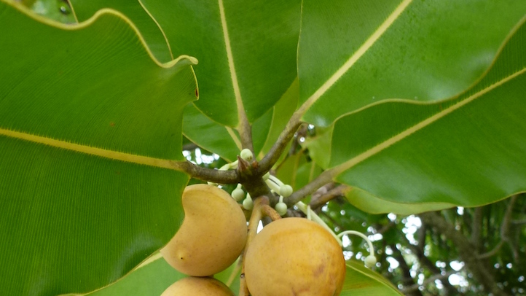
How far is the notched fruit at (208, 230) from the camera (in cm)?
32.1
